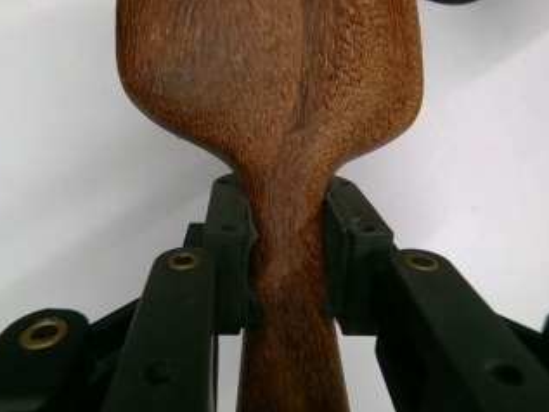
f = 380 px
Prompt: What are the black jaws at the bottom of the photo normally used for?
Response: They are used for gripping and holding objects.

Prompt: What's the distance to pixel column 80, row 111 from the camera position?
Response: 0.197 m

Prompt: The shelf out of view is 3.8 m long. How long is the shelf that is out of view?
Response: The shelf is 3.8 m long.

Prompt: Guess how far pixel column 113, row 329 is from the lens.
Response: 0.067 m

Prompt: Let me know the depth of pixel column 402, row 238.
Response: 0.202 m

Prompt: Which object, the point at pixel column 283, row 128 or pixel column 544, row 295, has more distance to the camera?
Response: pixel column 544, row 295

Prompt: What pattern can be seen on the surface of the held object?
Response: Dark wood grain

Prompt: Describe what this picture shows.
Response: A black gripper holds a brown wooden object by its narrow neck, just below its wide, rounded part, above a plain white surface.

